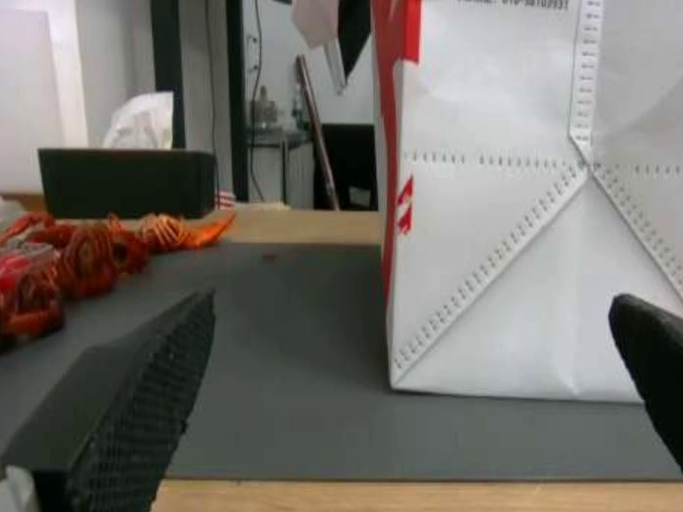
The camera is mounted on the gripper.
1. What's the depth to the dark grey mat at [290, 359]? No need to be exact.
30 centimetres or so.
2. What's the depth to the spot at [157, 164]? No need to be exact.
74 centimetres or so.
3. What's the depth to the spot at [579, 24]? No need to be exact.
22 centimetres or so.
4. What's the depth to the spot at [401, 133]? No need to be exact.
23 centimetres or so.
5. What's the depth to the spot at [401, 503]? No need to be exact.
18 centimetres or so.
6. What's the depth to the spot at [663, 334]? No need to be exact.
9 centimetres or so.
